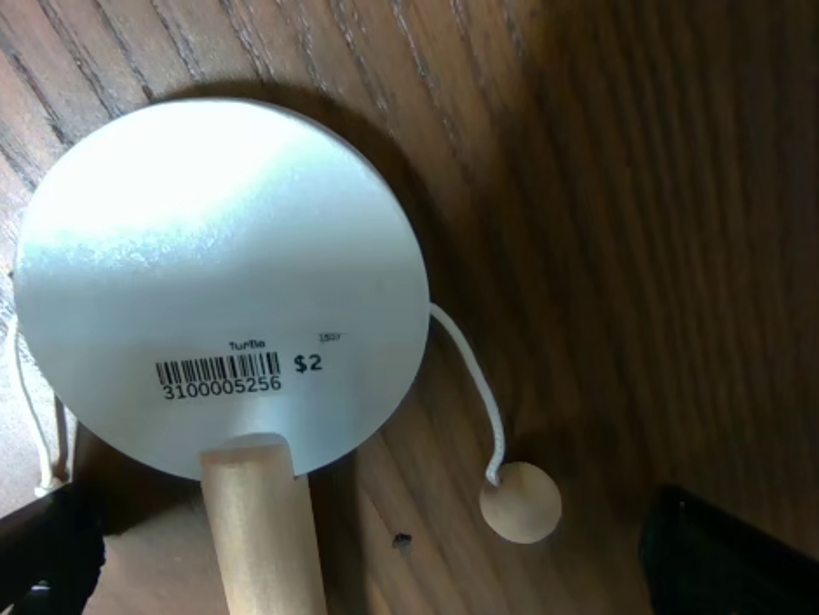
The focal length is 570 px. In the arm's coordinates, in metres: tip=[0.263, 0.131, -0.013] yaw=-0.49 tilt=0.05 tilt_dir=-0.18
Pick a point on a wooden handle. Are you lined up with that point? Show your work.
Wooden handle: pixel (257, 499)
Where the gripper would land: (356, 507)
Gap right in the image ≈ -0.015 m
Gap up in the image ≈ 0.015 m
Image right, in the arm's axes = (cos(yaw), sin(yaw)) = (cos(-0.49), sin(-0.49)) = (0.882, -0.471)
Image up, in the arm's axes = (-sin(yaw), cos(yaw)) = (0.471, 0.882)
Move = gap right × image right + gap up × image up = -0.015 × (0.882, -0.471) + 0.015 × (0.471, 0.882) = (-0.006, 0.020) m
New position = tip + move = (0.263, 0.131) + (-0.006, 0.020) = (0.257, 0.151) m
Distance to move = √((-0.006)² + 0.020²) = 0.021 m
Lined up (within 0.02 m)? 0.021 ≥ 0.02, so no
